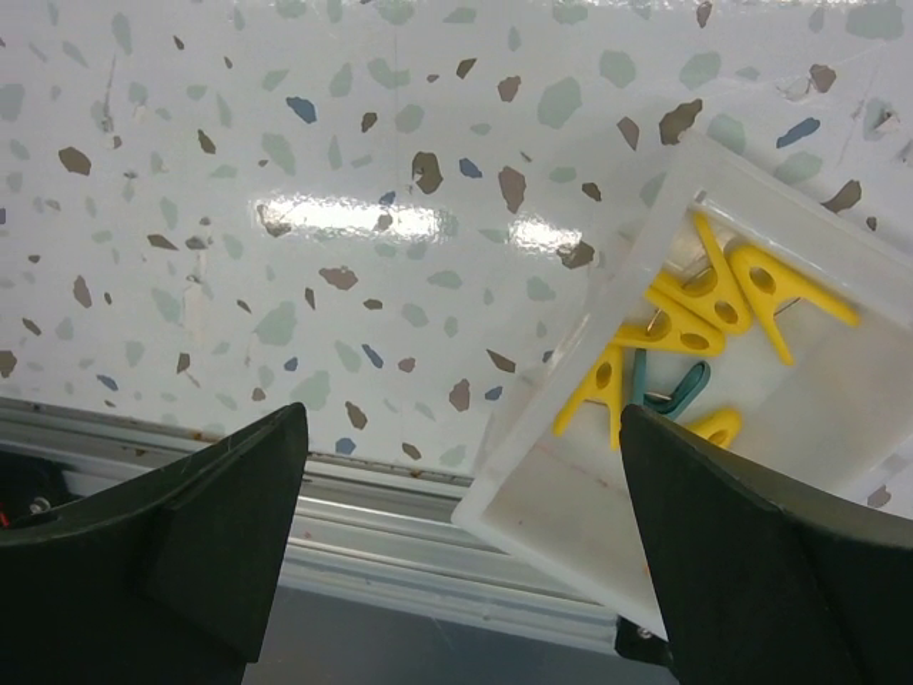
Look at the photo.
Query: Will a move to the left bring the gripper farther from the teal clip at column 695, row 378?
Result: Yes.
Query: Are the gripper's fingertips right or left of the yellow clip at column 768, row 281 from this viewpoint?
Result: Left.
